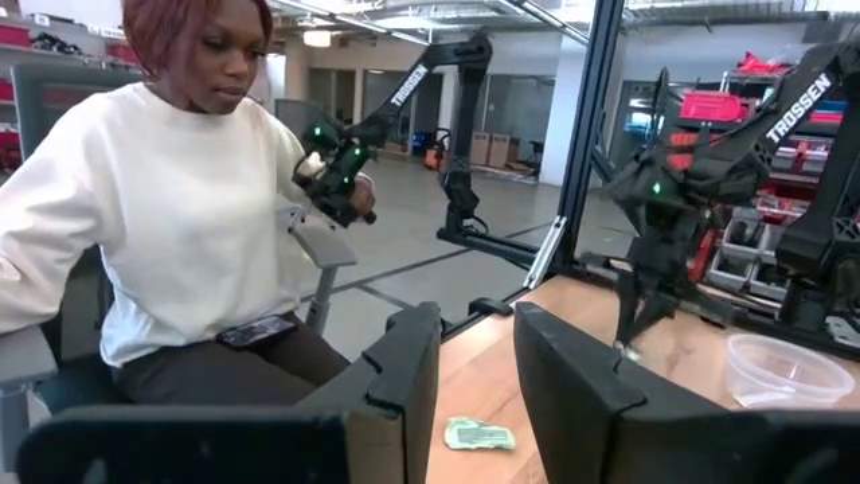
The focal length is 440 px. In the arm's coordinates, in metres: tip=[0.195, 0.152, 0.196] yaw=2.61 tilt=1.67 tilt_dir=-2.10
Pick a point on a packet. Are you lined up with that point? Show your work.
Packet: pixel (480, 434)
Going straight down, the gripper lands: below the picture
Gap right in the picture ≈ 0.045 m
Gap up in the picture ≈ 0.210 m
Picture right, in the arm's axes = (cos(yaw), sin(yaw)) = (cos(2.61), sin(2.61)) = (-0.862, 0.507)
Picture up, in the arm's axes = (-sin(yaw), cos(yaw)) = (-0.507, -0.862)
Move = gap right * picture right + gap up * picture up = 0.045 * (-0.862, 0.507) + 0.210 * (-0.507, -0.862) = (-0.145, -0.158) m
Goal = tip + move = (0.195, 0.152) + (-0.145, -0.158) = (0.050, -0.006) m
Distance to move = sqrt((-0.145)^2 + (-0.158)^2) = 0.214 m
Lined up (within 0.02 m)? 0.214 >= 0.02, so no
